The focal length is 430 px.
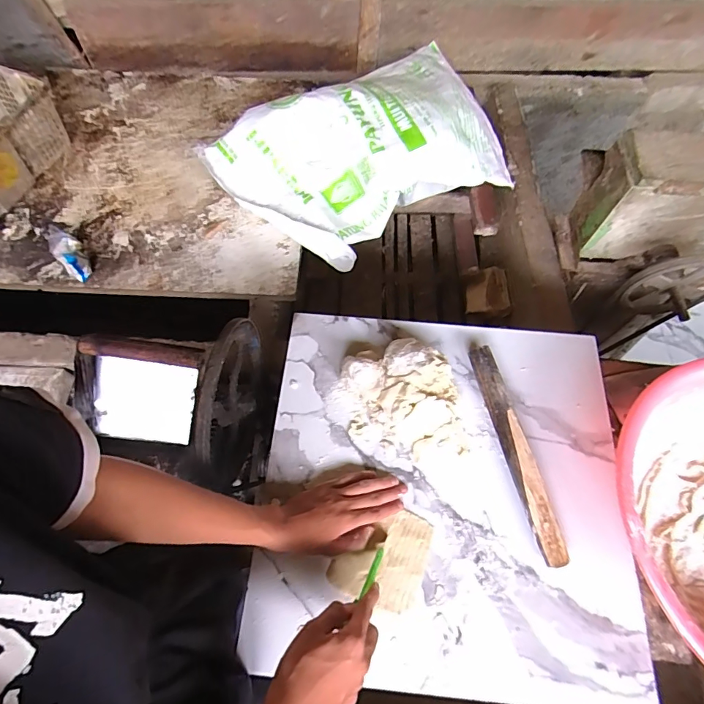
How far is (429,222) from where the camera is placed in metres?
1.26

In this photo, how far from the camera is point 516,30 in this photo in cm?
128.6

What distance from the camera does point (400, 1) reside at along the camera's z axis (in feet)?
4.03

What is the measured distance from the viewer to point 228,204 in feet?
3.45

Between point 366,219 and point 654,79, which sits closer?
point 366,219

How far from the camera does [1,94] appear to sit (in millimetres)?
1020

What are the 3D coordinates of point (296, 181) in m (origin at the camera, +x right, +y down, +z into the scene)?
(-0.128, -0.390, 0.983)

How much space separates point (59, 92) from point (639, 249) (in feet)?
4.91

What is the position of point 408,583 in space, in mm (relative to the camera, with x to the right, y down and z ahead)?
(71, 291, 541)

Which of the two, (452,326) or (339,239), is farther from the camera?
(339,239)

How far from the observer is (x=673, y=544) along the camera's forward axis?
0.57m

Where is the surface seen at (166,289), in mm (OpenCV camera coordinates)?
(-410, -138, 951)

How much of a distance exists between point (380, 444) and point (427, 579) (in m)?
0.18

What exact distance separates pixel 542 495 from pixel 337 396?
0.31 meters

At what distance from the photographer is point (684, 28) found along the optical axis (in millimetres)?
1298

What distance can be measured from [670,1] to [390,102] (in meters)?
0.98

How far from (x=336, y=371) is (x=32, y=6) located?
4.176 feet

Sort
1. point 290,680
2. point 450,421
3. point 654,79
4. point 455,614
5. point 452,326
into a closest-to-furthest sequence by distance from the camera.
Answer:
point 290,680 < point 455,614 < point 450,421 < point 452,326 < point 654,79

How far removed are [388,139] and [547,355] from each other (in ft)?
1.91

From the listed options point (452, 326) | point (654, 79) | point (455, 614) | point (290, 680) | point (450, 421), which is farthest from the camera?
point (654, 79)

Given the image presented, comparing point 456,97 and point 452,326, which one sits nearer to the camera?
point 452,326

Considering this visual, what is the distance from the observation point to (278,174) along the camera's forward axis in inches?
38.33

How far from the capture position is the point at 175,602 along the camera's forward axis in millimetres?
422
